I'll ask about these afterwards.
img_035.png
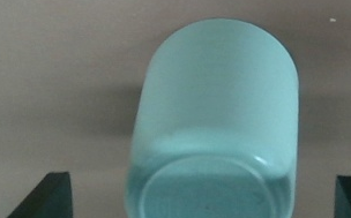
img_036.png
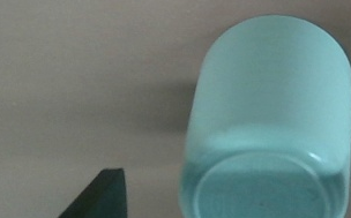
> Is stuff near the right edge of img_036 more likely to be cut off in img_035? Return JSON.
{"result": "no"}
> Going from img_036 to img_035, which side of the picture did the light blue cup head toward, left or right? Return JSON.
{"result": "left"}
